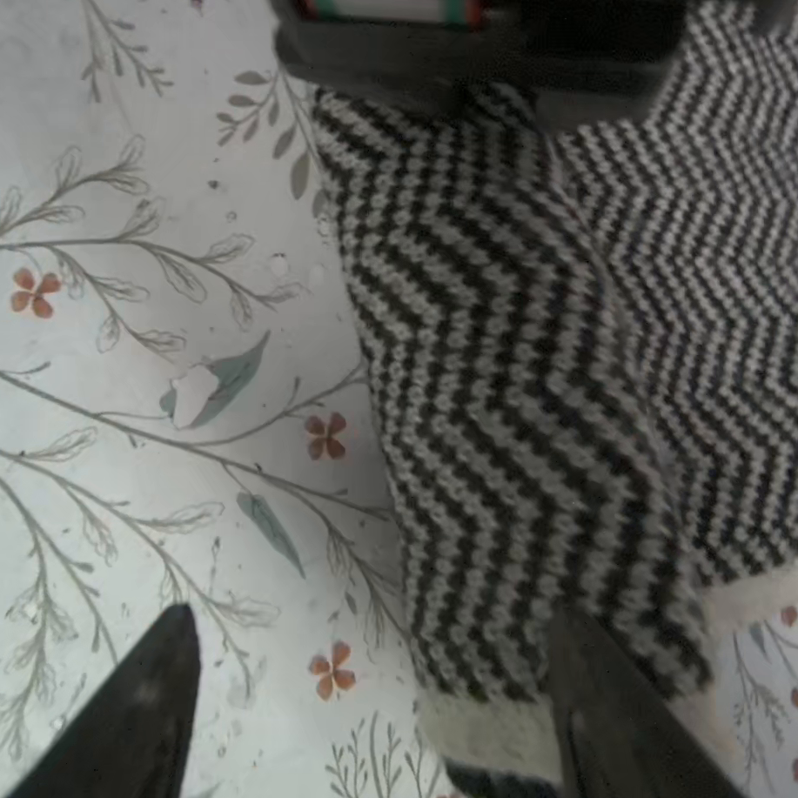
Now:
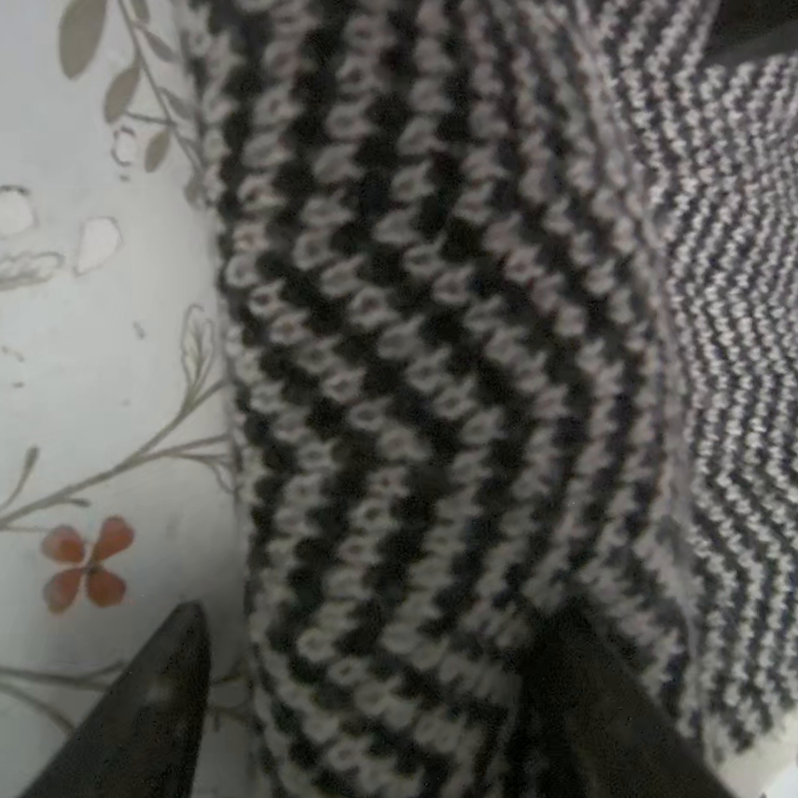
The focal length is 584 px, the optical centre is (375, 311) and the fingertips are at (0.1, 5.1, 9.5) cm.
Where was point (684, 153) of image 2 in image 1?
[659, 172]
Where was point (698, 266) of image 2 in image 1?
[685, 245]
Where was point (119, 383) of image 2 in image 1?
[332, 344]
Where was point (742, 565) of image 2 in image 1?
[745, 448]
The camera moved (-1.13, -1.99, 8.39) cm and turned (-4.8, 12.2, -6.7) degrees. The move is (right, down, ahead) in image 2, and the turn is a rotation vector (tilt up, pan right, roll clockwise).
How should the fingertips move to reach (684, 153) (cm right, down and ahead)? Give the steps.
Same point in image 1: (659, 172)
Lens distortion: small
Corrected for the turn = (659, 172) rotated by (4.8, -12.2, 6.7) degrees = (538, 158)
Disparity in x = 538 - 684 = -146 px
Pixels from centre = 538 - 375 = 163 px
Depth = (focal length · move right - pixels from centre · move ahead) / disparity = (584 · (-1.13) - 163 · 8.39) / (-146) = (-659.92 - 1367.57) / (-146) = -2027.49 / (-146) = 13.9 cm
Right of the camera ≈ 7.4 cm
Down from the camera ≈ -3.5 cm
Offset = (right, down, depth) - fingertips = (7.4, -3.5, 13.9) - (0.1, 5.1, 9.5) = (7.3, -8.6, 4.4) cm
Would the fingertips close on that exact spot? no
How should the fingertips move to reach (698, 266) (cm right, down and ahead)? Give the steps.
Same point in image 1: (685, 245)
Lens distortion: small
Corrected for the turn = (685, 245) rotated by (4.8, -12.2, 6.7) degrees = (550, 230)
Disparity in x = 550 - 698 = -148 px
Pixels from centre = 550 - 375 = 175 px
Depth = (focal length · move right - pixels from centre · move ahead) / disparity = (584 · (-1.13) - 175 · 8.39) / (-148) = (-659.92 - 1468.25) / (-148) = -2128.17 / (-148) = 14.4 cm
Right of the camera = (x - centre x) · depth / focal length = (698 - 375) · 14.4 / 584 = 8.0 cm
Down from the camera = (y - centre y) · depth / focal length = (266 - 311) · 14.4 / 584 = -1.1 cm
Offset = (right, down, depth) - fingertips = (8.0, -1.1, 14.4) - (0.1, 5.1, 9.5) = (7.9, -6.2, 4.9) cm
Would the fingertips close on that exact spot? no
